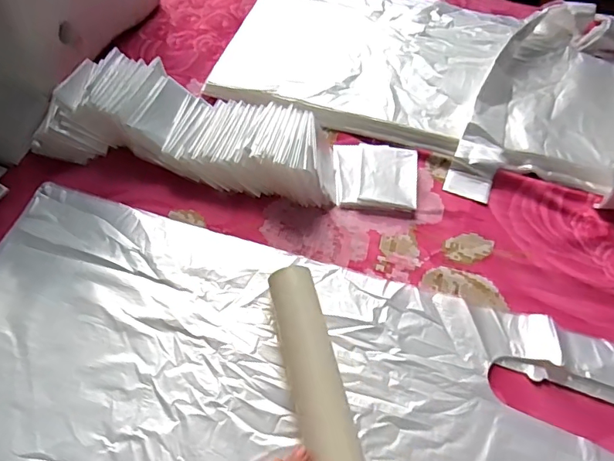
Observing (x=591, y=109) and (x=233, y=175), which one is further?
(x=591, y=109)

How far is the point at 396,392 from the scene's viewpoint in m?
0.40

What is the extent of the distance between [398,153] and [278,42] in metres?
0.24

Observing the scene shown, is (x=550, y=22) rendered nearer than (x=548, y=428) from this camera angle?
No

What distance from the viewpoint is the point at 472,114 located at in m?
0.57

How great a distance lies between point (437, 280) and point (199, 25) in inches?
19.30

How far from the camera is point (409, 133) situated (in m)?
0.56

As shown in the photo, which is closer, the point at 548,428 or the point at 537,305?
the point at 548,428

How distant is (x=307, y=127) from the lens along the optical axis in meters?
0.50

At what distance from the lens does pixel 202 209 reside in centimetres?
49.7

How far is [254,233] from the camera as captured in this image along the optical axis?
48.2 cm

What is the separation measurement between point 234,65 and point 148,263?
0.981ft

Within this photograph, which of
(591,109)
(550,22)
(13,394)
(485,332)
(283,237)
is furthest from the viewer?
(550,22)

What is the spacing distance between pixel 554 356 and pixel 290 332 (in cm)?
22.2

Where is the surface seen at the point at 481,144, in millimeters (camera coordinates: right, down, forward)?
(197, -98, 555)

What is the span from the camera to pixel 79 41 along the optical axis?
1.848 ft

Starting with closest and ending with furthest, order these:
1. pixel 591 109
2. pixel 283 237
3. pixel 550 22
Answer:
1. pixel 283 237
2. pixel 591 109
3. pixel 550 22

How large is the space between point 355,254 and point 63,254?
284 mm

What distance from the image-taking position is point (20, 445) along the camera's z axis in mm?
345

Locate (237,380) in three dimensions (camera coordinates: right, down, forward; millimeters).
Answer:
(-57, 123, 388)

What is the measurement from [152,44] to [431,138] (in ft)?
1.30

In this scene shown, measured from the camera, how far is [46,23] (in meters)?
0.50

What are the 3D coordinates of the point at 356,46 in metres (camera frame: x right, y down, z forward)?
(0.067, -0.251, 0.657)
